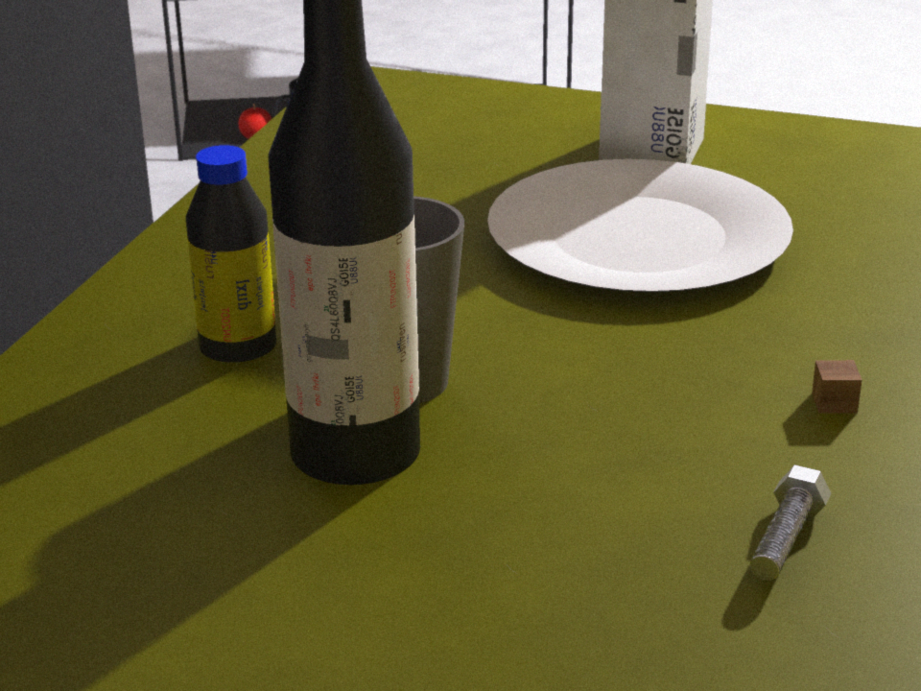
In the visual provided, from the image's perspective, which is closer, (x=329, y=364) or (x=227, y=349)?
(x=329, y=364)

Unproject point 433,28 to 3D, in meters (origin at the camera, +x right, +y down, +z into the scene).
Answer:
(-0.059, -0.686, 3.510)

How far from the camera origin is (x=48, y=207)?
4.877 feet

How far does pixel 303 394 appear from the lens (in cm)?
89.6

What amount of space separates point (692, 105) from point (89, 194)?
61.1 cm

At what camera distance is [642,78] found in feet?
4.108

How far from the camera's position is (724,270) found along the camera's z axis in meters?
1.112

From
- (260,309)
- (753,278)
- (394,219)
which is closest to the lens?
(394,219)

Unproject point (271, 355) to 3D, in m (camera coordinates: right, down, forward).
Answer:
(-0.122, 0.006, 1.042)

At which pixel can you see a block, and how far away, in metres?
(837, 386), 0.966 metres

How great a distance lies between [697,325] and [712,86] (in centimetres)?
220.4

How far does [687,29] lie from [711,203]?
13.3 cm

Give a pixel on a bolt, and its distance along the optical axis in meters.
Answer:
(789, 518), 0.850 meters

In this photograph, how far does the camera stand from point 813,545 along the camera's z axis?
0.862 metres

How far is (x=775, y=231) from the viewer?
116.0 centimetres

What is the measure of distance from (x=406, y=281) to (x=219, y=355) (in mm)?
208

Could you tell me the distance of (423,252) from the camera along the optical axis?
3.043 ft

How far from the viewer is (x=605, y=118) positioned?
1278mm

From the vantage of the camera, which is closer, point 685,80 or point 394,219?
point 394,219
